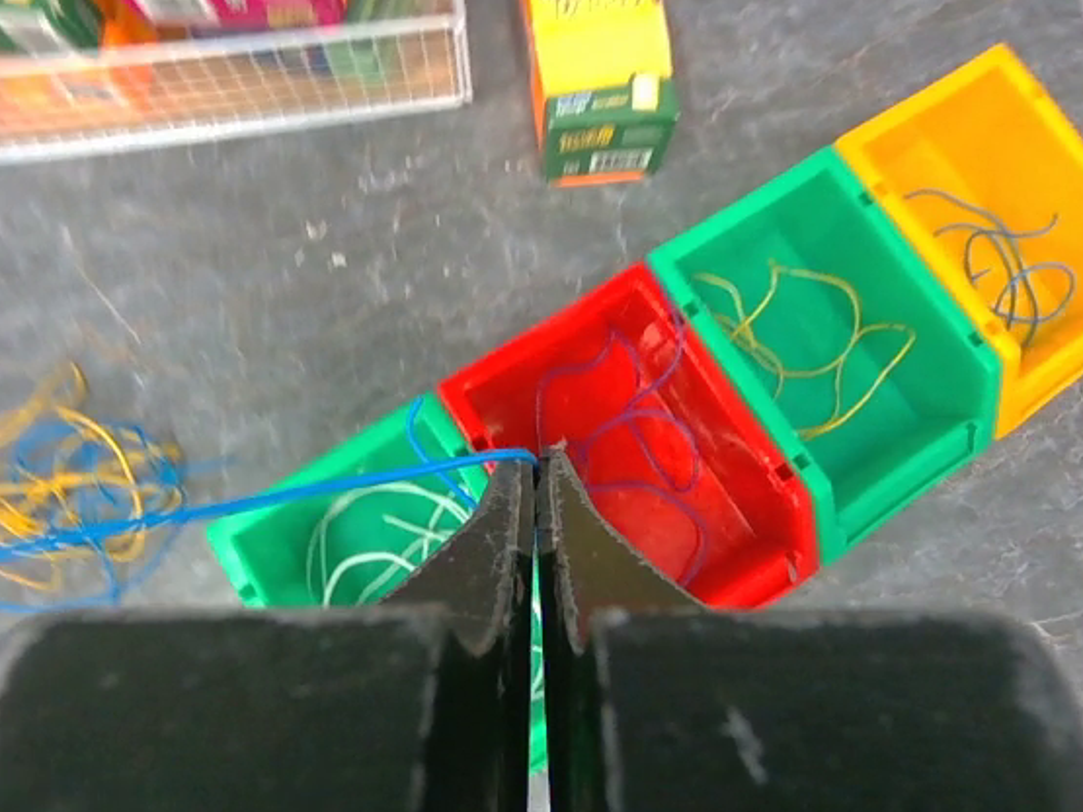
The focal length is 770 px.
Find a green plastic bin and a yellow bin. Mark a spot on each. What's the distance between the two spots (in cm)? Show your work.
Green plastic bin: pixel (808, 223), depth ≈ 42.3 cm
Yellow bin: pixel (1039, 241), depth ≈ 44.8 cm
Offset across the image ≈ 14.6 cm
Depth offset = 44.8 - 42.3 = 2.5 cm
Distance = √(offset across the image² + depth offset²) = √(14.6² + 2.5²) = 14.8 cm
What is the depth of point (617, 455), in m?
0.430
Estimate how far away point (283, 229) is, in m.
0.455
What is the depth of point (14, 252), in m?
0.445
